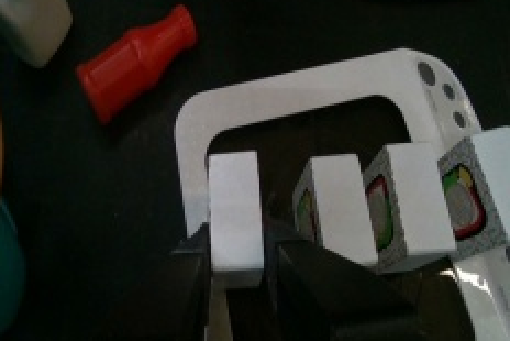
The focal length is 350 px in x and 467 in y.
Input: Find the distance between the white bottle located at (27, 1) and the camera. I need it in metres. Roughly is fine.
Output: 0.20 metres.
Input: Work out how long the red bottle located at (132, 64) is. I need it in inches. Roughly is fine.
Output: 3 inches.
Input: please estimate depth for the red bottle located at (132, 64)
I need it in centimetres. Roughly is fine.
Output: 20 centimetres.
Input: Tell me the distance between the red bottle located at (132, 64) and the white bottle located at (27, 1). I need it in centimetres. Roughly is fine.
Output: 7 centimetres.
